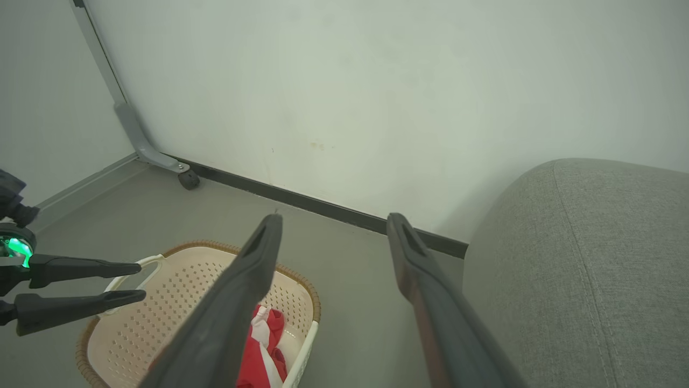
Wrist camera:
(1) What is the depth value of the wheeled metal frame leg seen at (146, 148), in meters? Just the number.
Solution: 0.802
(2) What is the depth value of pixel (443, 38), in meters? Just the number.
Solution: 0.376
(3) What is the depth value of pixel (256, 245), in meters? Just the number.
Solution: 0.093
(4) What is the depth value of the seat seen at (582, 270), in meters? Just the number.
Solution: 0.212
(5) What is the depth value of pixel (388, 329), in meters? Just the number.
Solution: 0.499
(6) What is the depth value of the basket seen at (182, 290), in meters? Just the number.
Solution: 0.479
